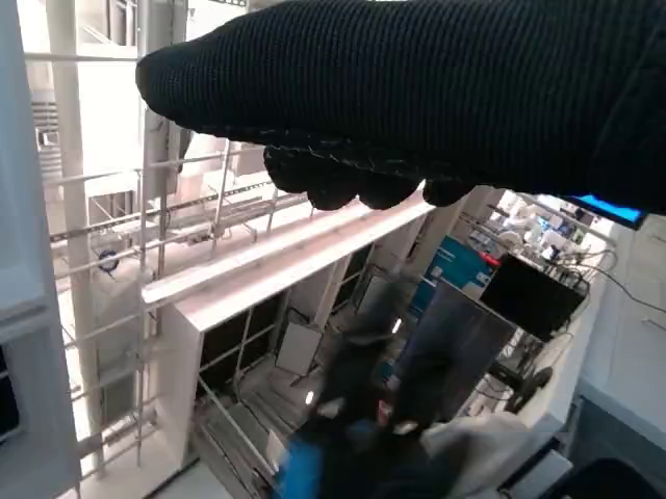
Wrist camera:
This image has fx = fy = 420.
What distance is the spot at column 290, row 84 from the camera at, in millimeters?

About 63 millimeters.

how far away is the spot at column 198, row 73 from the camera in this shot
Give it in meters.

About 0.07 meters.

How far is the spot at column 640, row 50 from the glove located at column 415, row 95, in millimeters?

About 24 millimeters.

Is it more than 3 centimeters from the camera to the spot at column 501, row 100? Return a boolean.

True

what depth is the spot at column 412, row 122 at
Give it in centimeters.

About 6 centimeters.

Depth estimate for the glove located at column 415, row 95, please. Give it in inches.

About 2 inches.

